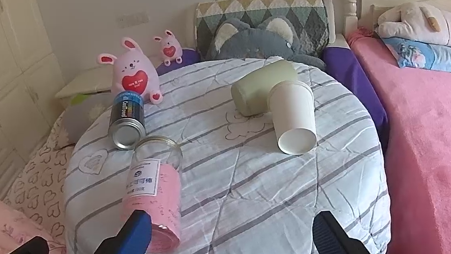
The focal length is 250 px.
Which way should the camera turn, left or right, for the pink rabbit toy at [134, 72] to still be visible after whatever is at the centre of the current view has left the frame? Left
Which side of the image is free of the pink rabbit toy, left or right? Right
